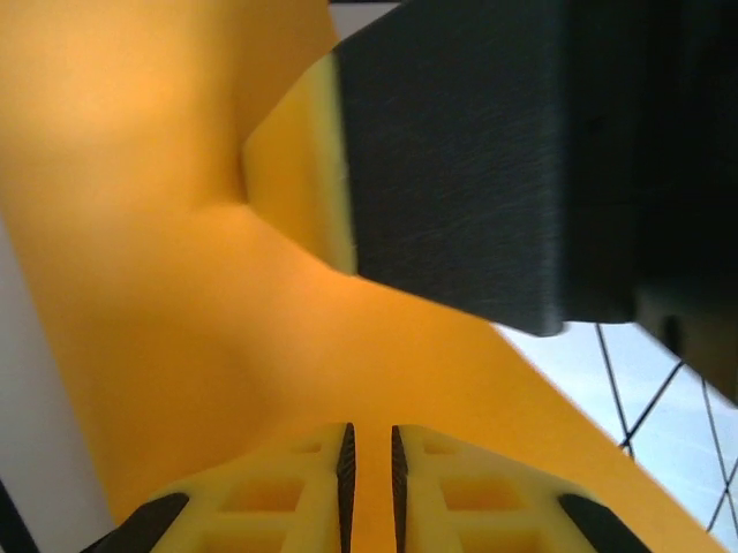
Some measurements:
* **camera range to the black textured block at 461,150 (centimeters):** 6.6
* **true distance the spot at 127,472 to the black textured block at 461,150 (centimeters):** 8.6
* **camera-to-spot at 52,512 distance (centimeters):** 8.1
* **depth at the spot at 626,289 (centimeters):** 7.2
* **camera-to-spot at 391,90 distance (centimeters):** 6.7
